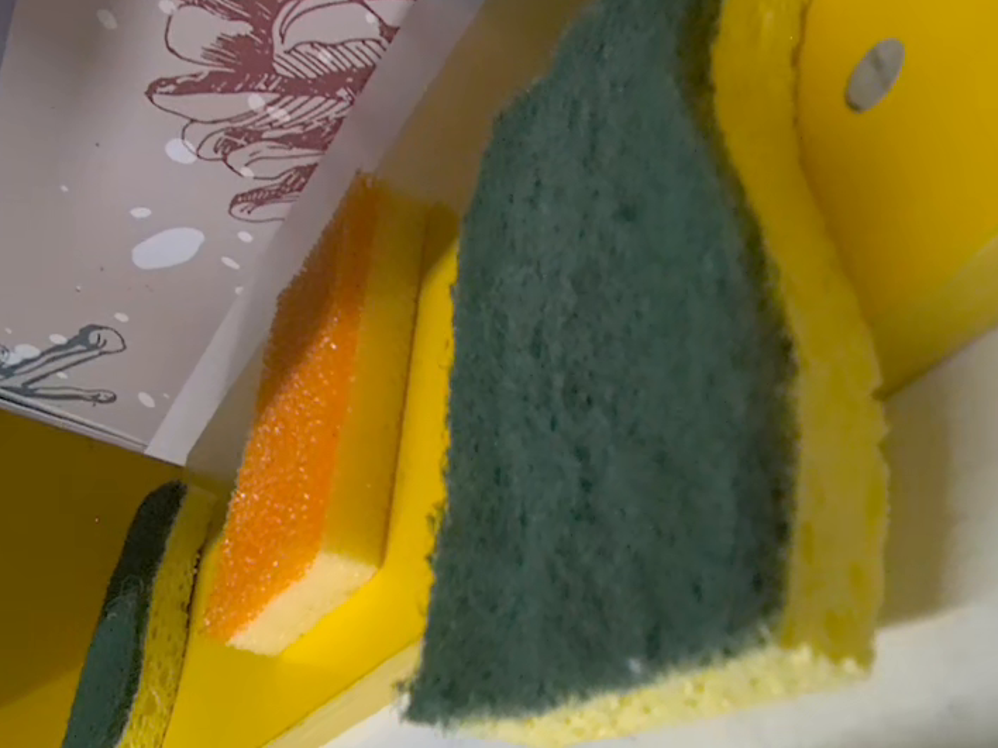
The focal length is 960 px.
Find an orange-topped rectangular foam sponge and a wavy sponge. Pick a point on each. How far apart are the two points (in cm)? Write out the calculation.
Orange-topped rectangular foam sponge: pixel (309, 502), depth ≈ 22.9 cm
Wavy sponge: pixel (666, 472), depth ≈ 10.3 cm
Offset across the image ≈ 7.9 cm
Depth offset = 22.9 - 10.3 = 12.6 cm
Distance = sqrt(offset across the image^2 + depth offset^2) = sqrt(7.9^2 + 12.6^2) = 14.9 cm
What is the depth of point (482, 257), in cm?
16.3
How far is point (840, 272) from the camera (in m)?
0.12
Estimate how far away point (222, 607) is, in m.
0.26
